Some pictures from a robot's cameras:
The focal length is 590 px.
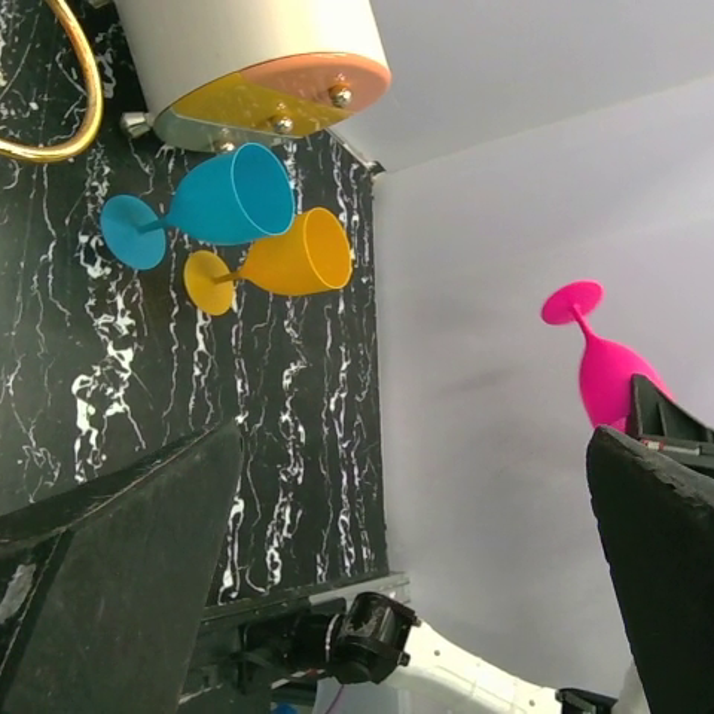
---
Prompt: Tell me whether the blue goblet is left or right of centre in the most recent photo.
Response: Left.

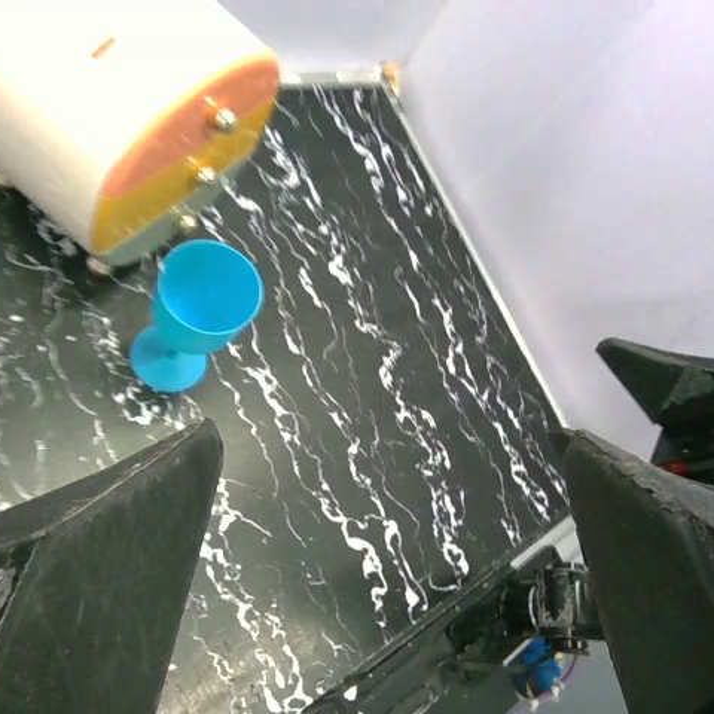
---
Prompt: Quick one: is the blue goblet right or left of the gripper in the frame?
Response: Left.

